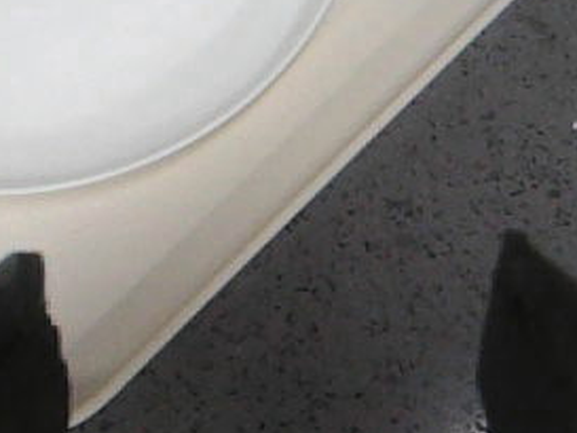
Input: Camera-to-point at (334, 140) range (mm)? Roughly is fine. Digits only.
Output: 274
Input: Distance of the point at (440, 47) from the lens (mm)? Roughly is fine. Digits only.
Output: 281
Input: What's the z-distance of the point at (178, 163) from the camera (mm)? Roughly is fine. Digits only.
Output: 275
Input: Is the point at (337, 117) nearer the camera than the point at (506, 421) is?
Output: Nope.
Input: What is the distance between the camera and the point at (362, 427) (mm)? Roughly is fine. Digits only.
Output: 261
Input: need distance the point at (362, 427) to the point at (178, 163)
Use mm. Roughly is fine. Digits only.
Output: 82
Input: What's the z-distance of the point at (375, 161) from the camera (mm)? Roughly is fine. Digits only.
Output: 277
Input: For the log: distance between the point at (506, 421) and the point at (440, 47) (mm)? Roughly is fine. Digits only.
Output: 180
